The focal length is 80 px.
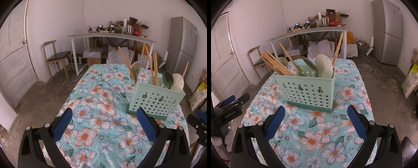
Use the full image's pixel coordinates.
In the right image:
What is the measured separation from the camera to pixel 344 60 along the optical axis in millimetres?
476

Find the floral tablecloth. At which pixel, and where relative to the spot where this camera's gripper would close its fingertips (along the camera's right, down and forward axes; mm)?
(321, 130), offset (12, 100, 81)

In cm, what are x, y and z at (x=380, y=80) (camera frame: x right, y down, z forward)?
(101.9, -6.9, 97.4)

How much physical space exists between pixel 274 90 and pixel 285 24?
244.1 cm

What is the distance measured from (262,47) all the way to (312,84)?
1.803 m

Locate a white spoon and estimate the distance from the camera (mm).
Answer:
[324, 68], 197 mm

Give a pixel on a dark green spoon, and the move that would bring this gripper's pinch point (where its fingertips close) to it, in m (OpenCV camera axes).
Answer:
(310, 64), offset (-0.019, -0.093, 0.081)

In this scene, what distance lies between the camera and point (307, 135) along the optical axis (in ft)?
0.661

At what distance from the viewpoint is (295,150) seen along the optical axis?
16.5 cm

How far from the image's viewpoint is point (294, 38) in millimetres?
1504

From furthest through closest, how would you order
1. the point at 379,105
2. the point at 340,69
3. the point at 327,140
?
the point at 379,105
the point at 340,69
the point at 327,140

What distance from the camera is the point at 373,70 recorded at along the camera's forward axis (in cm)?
118.1

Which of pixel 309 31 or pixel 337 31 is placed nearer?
pixel 309 31

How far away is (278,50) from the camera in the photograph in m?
1.797

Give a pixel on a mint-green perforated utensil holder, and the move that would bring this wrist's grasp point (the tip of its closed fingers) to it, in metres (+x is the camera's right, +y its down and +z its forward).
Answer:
(310, 93), offset (-0.018, -0.014, 0.092)

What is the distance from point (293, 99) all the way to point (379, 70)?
159.5cm

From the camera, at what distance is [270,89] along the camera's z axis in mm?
357

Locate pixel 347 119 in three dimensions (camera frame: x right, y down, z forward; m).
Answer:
(0.098, 0.110, 0.223)

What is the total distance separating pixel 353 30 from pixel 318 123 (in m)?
2.100

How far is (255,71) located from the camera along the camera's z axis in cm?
123.3

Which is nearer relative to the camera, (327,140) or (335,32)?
(327,140)
